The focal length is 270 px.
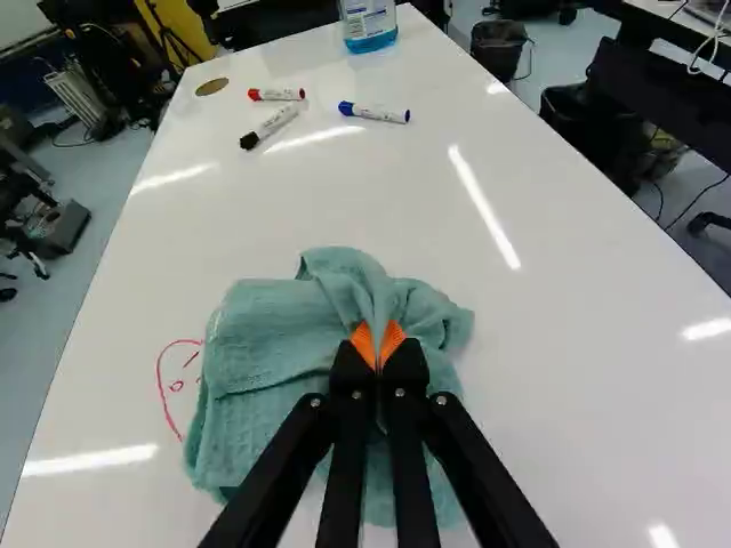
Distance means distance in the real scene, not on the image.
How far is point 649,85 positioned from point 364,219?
29.43 inches

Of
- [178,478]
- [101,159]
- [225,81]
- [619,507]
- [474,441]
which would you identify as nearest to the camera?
[474,441]

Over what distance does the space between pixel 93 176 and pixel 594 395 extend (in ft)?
10.707

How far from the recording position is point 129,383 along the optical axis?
0.230 meters

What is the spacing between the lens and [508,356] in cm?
20.3

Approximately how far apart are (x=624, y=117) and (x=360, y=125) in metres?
1.074

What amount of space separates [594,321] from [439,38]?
0.620 m

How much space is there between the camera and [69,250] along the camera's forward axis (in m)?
1.628

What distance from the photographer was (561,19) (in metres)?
2.329

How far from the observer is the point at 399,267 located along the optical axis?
0.855 ft

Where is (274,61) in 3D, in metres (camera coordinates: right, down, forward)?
(-0.232, -0.502, 0.603)

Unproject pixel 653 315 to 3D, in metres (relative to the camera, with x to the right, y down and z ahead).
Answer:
(0.210, 0.023, 0.204)

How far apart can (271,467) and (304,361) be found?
8.6cm

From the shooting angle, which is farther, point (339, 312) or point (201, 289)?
point (201, 289)

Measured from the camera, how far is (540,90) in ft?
5.959

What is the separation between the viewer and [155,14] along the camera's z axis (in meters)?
2.569

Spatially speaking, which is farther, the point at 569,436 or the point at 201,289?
the point at 201,289

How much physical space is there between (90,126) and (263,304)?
12.683ft

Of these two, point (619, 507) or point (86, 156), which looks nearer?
point (619, 507)

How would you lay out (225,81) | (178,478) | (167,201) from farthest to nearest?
1. (225,81)
2. (167,201)
3. (178,478)

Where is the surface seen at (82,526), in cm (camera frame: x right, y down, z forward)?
(-20.2, 16.6, 17.2)

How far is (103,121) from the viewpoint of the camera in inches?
97.19

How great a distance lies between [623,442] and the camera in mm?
165
